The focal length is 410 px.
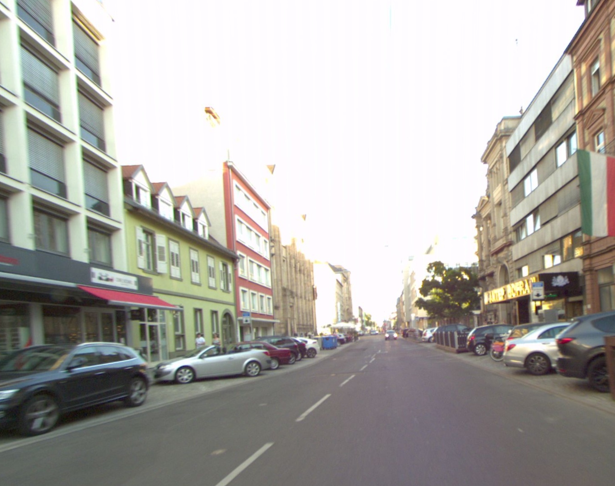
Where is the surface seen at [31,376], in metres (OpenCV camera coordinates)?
(-5.98, 3.04, 10.08)

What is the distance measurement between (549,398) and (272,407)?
634 centimetres

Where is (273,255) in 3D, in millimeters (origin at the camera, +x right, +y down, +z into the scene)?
(-3522, 1673, 50994)

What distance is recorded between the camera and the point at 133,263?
22076mm

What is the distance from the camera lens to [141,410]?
10.8 metres

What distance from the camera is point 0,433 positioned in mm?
7441

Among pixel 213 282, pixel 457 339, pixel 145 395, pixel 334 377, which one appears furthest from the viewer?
pixel 213 282

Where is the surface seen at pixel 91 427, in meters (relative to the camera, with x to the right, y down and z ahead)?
(-4.49, 3.93, 9.14)

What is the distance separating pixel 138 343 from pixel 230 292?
1290 cm

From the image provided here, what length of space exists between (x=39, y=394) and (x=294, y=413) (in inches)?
180

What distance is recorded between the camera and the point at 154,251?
79.6 feet

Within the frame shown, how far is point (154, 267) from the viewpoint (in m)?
24.0

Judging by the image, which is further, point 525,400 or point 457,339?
point 457,339

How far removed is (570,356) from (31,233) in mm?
17276

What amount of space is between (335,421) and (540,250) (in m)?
25.7

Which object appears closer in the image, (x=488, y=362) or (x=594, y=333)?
(x=594, y=333)

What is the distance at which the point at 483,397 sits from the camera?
27.9ft

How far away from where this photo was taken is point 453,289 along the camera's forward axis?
5817 centimetres

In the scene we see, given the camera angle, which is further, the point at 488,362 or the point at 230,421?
the point at 488,362

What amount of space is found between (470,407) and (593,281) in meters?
16.9

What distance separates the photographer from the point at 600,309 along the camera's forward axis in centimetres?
1912

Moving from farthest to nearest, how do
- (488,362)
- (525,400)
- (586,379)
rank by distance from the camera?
(488,362) > (525,400) > (586,379)

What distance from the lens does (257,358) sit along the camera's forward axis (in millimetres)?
16568
